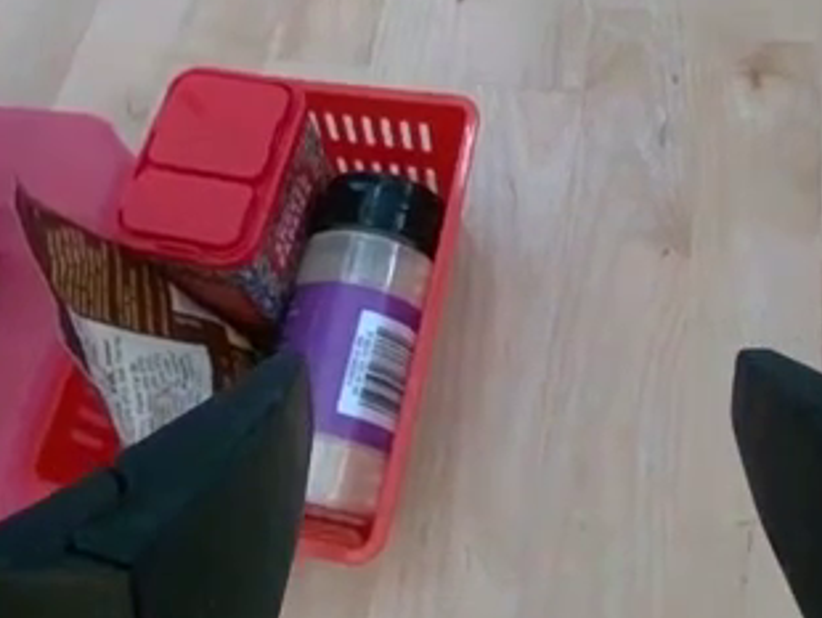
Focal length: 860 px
Does the purple-labelled jar appear to the left or to the right of the brown snack pouch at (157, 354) in the frame?
Answer:
right
I'm curious, is the purple-labelled jar narrower than 23 mm? Reply YES or NO.
Answer:
NO
